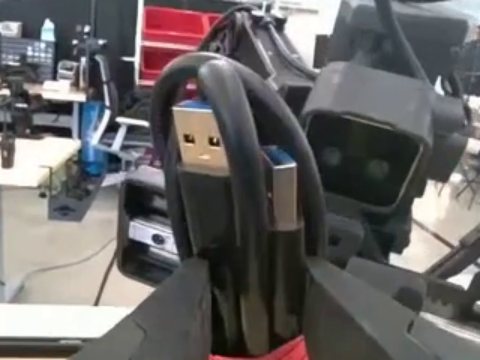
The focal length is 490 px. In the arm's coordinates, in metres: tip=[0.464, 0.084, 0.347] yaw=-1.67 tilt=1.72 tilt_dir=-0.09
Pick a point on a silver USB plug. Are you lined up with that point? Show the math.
Silver USB plug: pixel (198, 143)
Going straight down, the gripper lands at: (258, 281)
Gap right in the image ≈ -0.016 m
Gap up in the image ≈ -0.004 m
Image right, in the arm's axes = (cos(yaw), sin(yaw)) = (cos(-1.67), sin(-1.67)) = (-0.099, -0.995)
Image up, in the arm's axes = (-sin(yaw), cos(yaw)) = (0.995, -0.099)
Move = gap right * image right + gap up * image up = -0.016 * (-0.099, -0.995) + (-0.004) * (0.995, -0.099) = (-0.002, 0.016) m
Target = tip + move = (0.464, 0.084) + (-0.002, 0.016) = (0.462, 0.100) m
Distance to move = sqrt((-0.002)^2 + 0.016^2) = 0.016 m
Lined up (within 0.02 m)? 0.016 < 0.02, so yes
